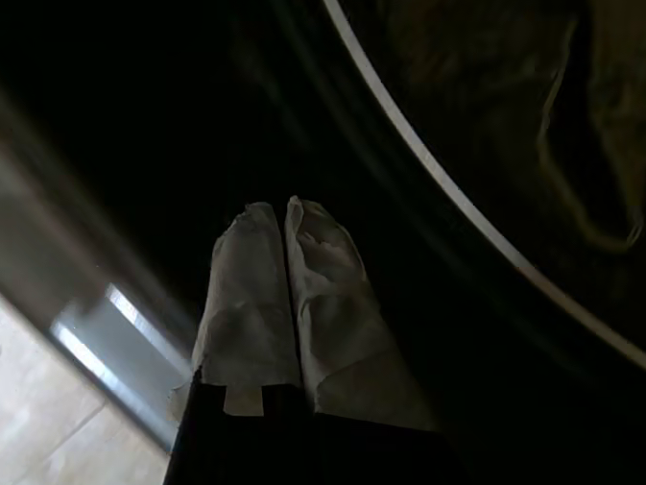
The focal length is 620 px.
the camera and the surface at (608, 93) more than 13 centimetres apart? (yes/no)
Yes.
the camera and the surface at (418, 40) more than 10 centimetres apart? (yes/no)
Yes.
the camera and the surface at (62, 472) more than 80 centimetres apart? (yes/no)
No.
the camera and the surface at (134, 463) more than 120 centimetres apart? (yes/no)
No.
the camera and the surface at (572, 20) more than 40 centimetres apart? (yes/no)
No.
